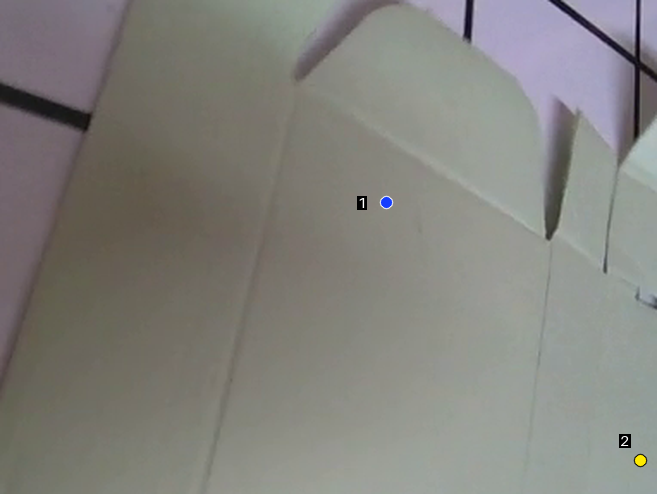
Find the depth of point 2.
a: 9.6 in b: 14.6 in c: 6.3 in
a
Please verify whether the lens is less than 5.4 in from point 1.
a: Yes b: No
b
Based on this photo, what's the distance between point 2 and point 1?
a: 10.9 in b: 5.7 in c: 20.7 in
b
